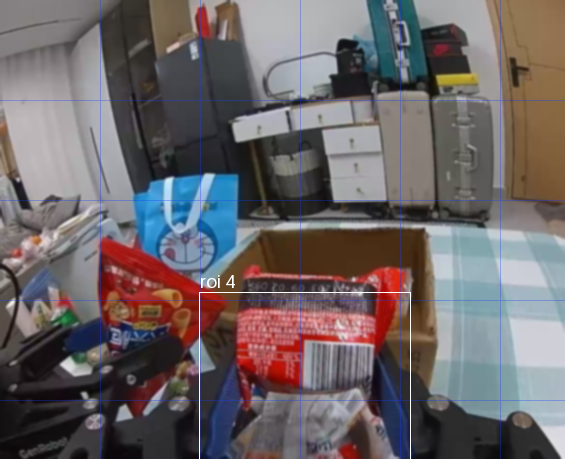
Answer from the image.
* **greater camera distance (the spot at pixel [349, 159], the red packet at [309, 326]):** the spot at pixel [349, 159]
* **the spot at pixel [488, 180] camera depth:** 1.5 m
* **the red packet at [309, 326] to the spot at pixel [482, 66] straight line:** 2.4 m
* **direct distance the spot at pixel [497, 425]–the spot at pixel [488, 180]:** 1.9 m
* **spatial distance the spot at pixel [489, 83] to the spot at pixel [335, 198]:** 1.5 m
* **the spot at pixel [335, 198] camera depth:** 2.1 m
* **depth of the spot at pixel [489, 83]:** 1.6 m
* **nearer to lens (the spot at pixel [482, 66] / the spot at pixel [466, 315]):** the spot at pixel [466, 315]
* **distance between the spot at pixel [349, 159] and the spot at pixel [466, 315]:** 1.7 m
